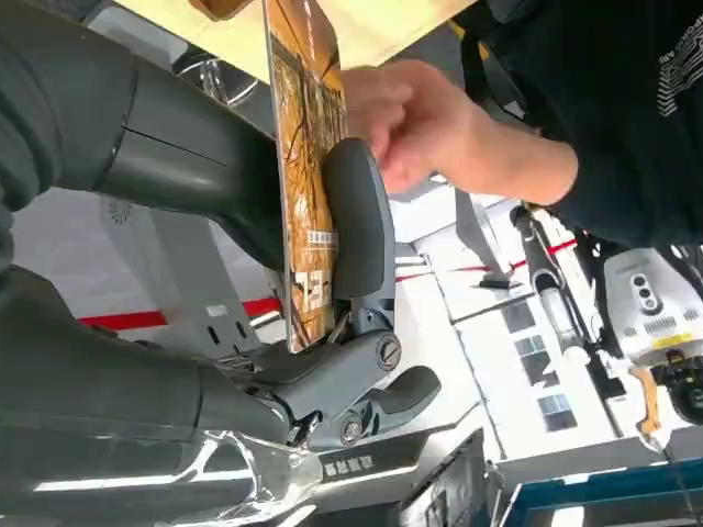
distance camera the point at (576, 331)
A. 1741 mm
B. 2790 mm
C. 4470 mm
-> A. 1741 mm
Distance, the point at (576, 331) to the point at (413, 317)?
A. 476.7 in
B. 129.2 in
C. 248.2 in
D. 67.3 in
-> B. 129.2 in
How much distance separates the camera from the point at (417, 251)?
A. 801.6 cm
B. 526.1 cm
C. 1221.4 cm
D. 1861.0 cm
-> B. 526.1 cm
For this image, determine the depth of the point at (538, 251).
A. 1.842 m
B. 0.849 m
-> A. 1.842 m
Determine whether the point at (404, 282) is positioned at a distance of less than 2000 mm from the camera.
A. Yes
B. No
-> B. No
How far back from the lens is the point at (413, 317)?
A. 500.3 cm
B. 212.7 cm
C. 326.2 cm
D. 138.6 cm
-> A. 500.3 cm
